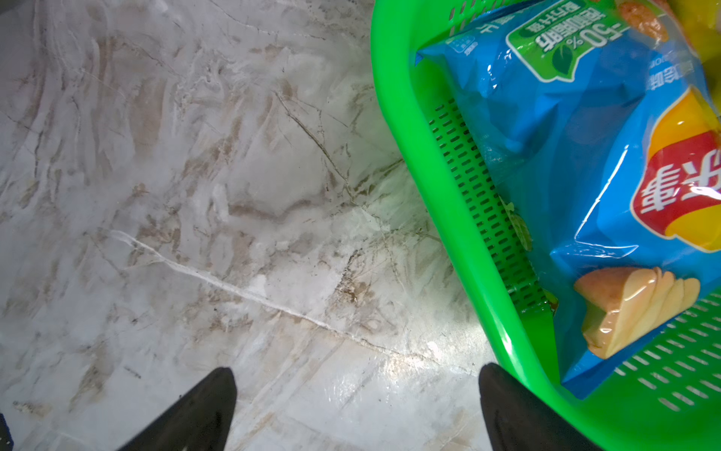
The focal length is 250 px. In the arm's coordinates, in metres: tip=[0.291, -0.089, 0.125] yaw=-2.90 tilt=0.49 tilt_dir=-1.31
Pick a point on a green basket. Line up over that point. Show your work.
Green basket: at (654, 406)
Spot straight below the gripper: (358, 299)
Error right in the picture ≈ 0.155 m
Error up in the picture ≈ -0.035 m
Picture right, in the arm's axes = (cos(yaw), sin(yaw)) = (cos(-2.90), sin(-2.90)) = (-0.971, -0.239)
Picture up, in the arm's axes = (-sin(yaw), cos(yaw)) = (0.239, -0.971)
Move = error right · picture right + error up · picture up = 0.155 · (-0.971, -0.239) + (-0.035) · (0.239, -0.971) = (-0.159, -0.003) m
Target = tip + move = (0.291, -0.089) + (-0.159, -0.003) = (0.132, -0.092) m
Distance to move = √((-0.159)² + (-0.003)²) = 0.159 m
Lined up before the move (within 0.02 m)? 0.159 ≥ 0.02, so no
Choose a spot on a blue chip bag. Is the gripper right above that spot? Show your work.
Blue chip bag: at (576, 82)
Spot straight below the gripper: (358, 299)
Error right in the picture ≈ 0.107 m
Error up in the picture ≈ 0.118 m
Picture right, in the arm's axes = (cos(yaw), sin(yaw)) = (cos(-2.90), sin(-2.90)) = (-0.971, -0.239)
Picture up, in the arm's axes = (-sin(yaw), cos(yaw)) = (0.239, -0.971)
Move = error right · picture right + error up · picture up = 0.107 · (-0.971, -0.239) + 0.118 · (0.239, -0.971) = (-0.076, -0.140) m
Target = tip + move = (0.291, -0.089) + (-0.076, -0.140) = (0.215, -0.229) m
Distance to move = √((-0.076)² + (-0.140)²) = 0.159 m
Lined up (within 0.02 m)? 0.159 ≥ 0.02, so no
